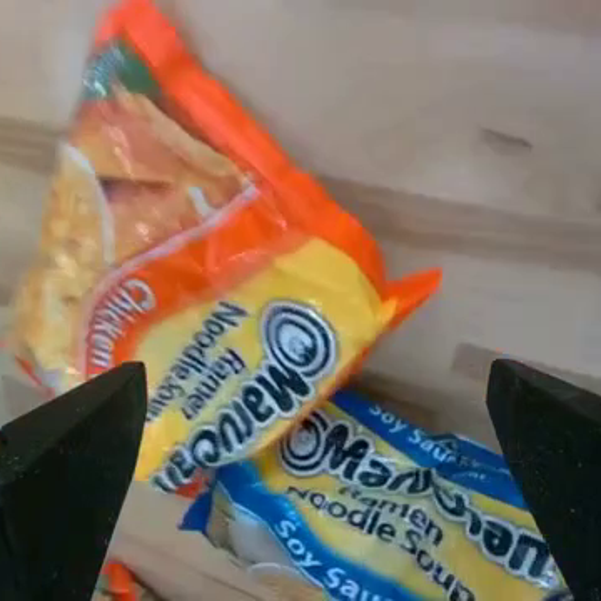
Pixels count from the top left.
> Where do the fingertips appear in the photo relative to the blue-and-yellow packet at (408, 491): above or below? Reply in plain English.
The fingertips appear above the blue-and-yellow packet at (408, 491) in the photo.
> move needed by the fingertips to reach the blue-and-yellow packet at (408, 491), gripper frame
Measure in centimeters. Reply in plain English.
To land the fingertips on the blue-and-yellow packet at (408, 491), translate the gripper 3.0 cm right, 6.0 cm down and 4.2 cm forward.
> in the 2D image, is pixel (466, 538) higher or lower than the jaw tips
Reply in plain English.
In the 2D image, pixel (466, 538) appears lower than the jaw tips.
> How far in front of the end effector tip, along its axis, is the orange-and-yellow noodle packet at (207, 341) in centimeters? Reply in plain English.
Measured along the approach axis, the fingertips are short of the orange-and-yellow noodle packet at (207, 341) by 4.1 cm.
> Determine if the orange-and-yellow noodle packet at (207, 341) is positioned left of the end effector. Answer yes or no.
Yes.
